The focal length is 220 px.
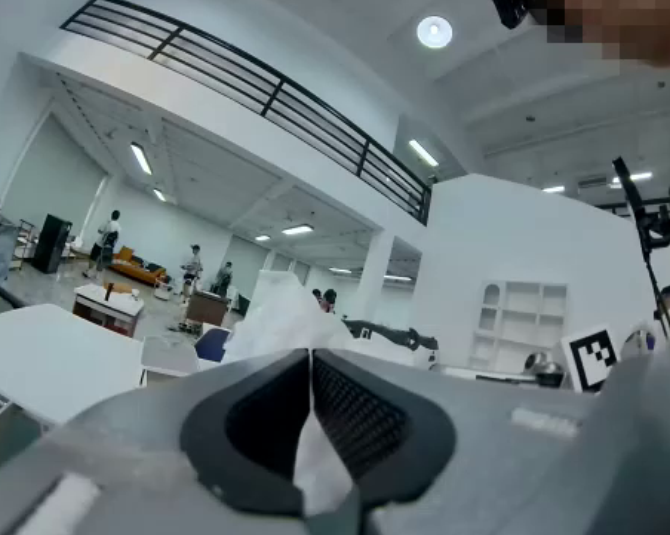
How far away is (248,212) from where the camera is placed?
4.413m

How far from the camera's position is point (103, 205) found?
375.9 centimetres

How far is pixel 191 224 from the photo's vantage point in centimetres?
524.5

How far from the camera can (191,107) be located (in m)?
1.551

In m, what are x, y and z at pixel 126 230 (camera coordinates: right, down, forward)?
(-5.444, -0.819, 4.334)

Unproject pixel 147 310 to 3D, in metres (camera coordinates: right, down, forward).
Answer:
(-3.512, 0.943, 3.399)

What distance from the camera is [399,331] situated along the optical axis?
7.628 feet

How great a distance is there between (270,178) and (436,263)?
8.899ft

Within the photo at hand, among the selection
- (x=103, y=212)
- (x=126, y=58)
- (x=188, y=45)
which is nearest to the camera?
(x=126, y=58)

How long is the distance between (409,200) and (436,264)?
4.334 ft

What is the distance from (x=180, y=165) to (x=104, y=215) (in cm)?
341.8

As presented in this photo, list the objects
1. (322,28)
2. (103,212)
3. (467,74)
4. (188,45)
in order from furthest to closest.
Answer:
(103,212) → (467,74) → (322,28) → (188,45)

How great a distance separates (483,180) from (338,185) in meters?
2.214

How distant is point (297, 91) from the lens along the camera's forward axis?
7.598 feet

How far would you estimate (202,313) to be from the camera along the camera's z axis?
400.9 cm

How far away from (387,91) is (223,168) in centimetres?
308.2

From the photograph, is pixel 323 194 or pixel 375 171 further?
pixel 375 171

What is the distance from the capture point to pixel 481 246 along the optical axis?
108.36 inches

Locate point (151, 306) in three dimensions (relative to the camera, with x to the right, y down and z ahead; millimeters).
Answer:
(-3704, 918, 3713)

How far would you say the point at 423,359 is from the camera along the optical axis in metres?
2.480

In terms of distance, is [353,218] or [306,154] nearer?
[306,154]

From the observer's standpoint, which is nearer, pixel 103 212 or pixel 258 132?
pixel 258 132

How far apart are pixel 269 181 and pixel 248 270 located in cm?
377.7
